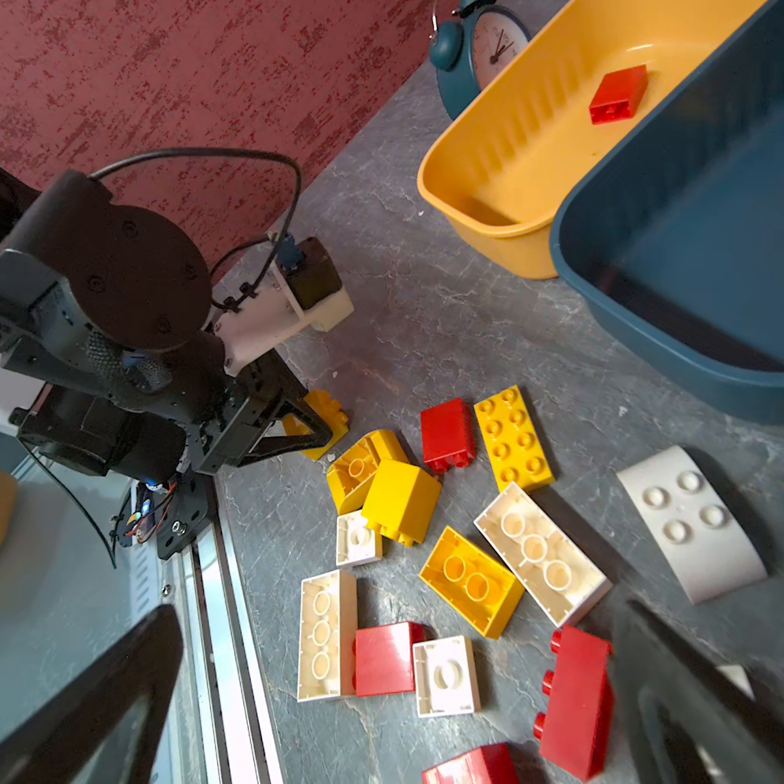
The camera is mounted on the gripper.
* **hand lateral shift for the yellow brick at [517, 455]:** 3.2 in right
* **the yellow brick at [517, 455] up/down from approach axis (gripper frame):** 2.8 in down
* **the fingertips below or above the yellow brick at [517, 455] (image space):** below
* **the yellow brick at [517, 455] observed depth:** 10.6 in
